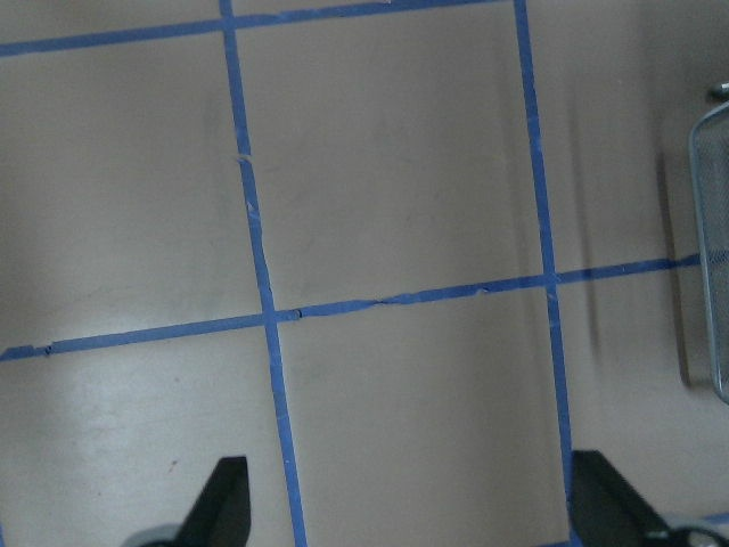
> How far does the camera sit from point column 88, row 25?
41.3 centimetres
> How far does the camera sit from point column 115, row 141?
42.0 centimetres
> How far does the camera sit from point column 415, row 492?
45.6 centimetres
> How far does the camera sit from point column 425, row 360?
44.9 centimetres
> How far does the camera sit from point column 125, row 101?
41.9 centimetres
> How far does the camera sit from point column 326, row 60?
42.7 centimetres
